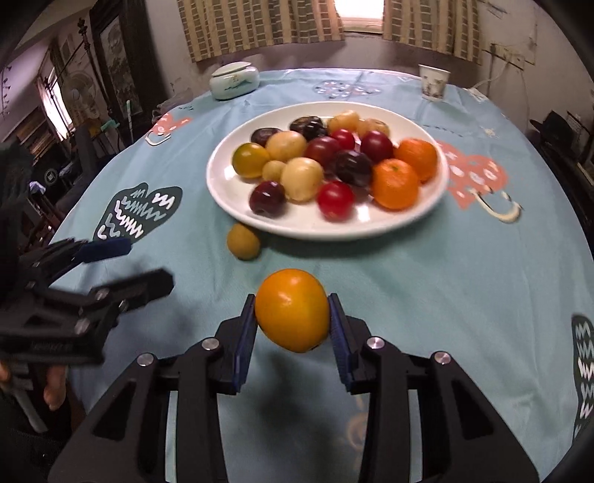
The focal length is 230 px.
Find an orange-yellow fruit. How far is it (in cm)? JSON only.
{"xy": [291, 302], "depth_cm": 10.0}
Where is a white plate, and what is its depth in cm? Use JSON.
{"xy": [368, 215], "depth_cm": 18.6}
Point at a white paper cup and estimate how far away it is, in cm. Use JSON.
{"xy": [434, 79], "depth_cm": 33.1}
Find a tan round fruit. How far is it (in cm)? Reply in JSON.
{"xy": [287, 145], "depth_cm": 22.4}
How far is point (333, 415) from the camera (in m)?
0.10
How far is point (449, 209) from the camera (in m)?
0.19
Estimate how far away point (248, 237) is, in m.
0.17
